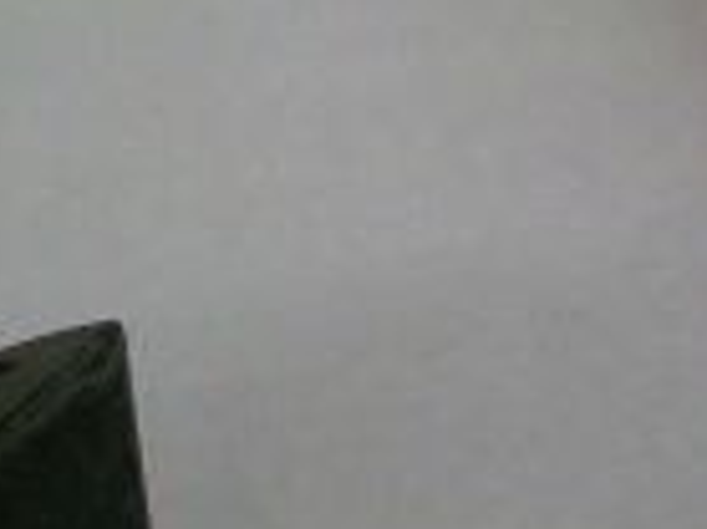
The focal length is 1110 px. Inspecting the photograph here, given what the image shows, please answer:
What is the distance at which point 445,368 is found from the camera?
0.475 ft

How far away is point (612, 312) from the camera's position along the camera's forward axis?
0.487ft

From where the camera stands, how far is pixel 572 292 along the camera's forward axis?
0.497 ft

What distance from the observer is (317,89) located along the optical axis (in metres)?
0.185

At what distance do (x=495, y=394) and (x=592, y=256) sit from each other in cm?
2.8

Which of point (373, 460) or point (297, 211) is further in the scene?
point (297, 211)

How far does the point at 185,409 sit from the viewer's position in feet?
0.475

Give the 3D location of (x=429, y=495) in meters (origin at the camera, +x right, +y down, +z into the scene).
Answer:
(0.009, 0.028, 0.132)

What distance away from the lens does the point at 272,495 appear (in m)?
0.135

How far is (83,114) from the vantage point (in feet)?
0.606

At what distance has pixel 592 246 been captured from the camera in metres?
0.157

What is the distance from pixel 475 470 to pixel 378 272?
35 mm

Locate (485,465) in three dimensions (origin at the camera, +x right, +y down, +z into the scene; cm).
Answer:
(1.6, 2.5, 13.4)

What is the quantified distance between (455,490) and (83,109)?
9.1cm

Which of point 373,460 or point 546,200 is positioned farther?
point 546,200

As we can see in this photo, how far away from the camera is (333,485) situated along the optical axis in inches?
5.30

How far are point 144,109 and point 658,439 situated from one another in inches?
3.84

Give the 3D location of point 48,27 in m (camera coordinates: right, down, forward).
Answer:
(-0.050, -0.039, 0.201)

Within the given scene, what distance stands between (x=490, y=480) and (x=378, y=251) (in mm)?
41

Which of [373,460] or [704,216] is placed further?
[704,216]

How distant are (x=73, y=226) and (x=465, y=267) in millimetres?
56
